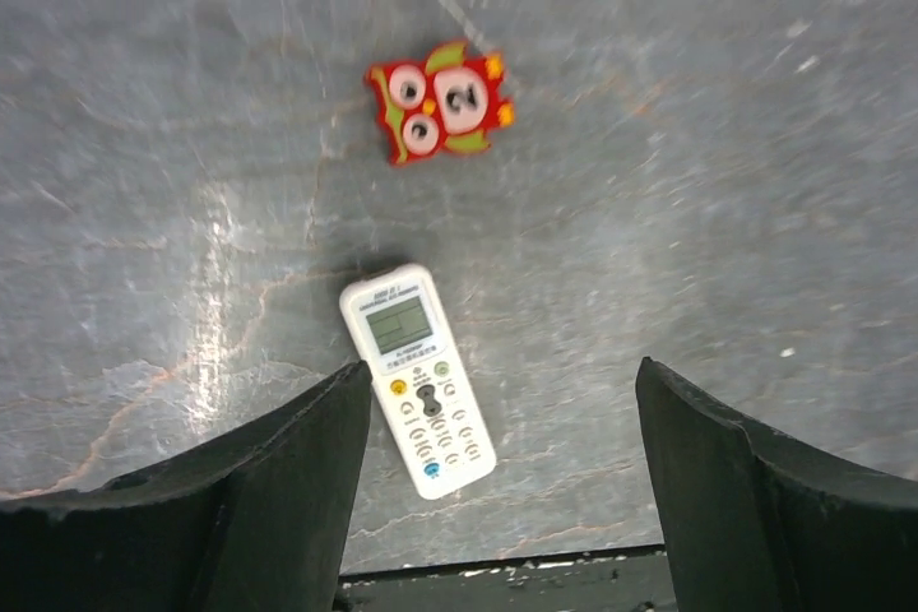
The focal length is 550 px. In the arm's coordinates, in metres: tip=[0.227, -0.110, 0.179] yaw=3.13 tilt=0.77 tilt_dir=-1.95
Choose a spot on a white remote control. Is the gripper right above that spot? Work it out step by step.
White remote control: at (393, 309)
Spot straight below the gripper: (411, 300)
Error right in the image ≈ -0.010 m
Error up in the image ≈ -0.004 m
Image right, in the arm's axes = (cos(yaw), sin(yaw)) = (cos(3.13), sin(3.13)) = (-1.000, 0.012)
Image up, in the arm's axes = (-sin(yaw), cos(yaw)) = (-0.012, -1.000)
Move = error right × image right + error up × image up = -0.010 × (-1.000, 0.012) + (-0.004) × (-0.012, -1.000) = (0.010, 0.004) m
Goal = tip + move = (0.227, -0.110) + (0.010, 0.004) = (0.237, -0.106) m
Distance to move = √(0.010² + 0.004²) = 0.011 m
Lined up (within 0.02 m)? 0.011 < 0.02, so yes
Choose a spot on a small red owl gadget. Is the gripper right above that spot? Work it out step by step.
Small red owl gadget: at (437, 94)
Spot straight below the gripper: (411, 300)
Error right in the image ≈ 0.016 m
Error up in the image ≈ 0.104 m
Image right, in the arm's axes = (cos(yaw), sin(yaw)) = (cos(3.13), sin(3.13)) = (-1.000, 0.012)
Image up, in the arm's axes = (-sin(yaw), cos(yaw)) = (-0.012, -1.000)
Move = error right × image right + error up × image up = 0.016 × (-1.000, 0.012) + 0.104 × (-0.012, -1.000) = (-0.017, -0.104) m
Goal = tip + move = (0.227, -0.110) + (-0.017, -0.104) = (0.210, -0.214) m
Distance to move = √((-0.017)² + (-0.104)²) = 0.105 m
Lined up (within 0.02 m)? 0.105 ≥ 0.02, so no
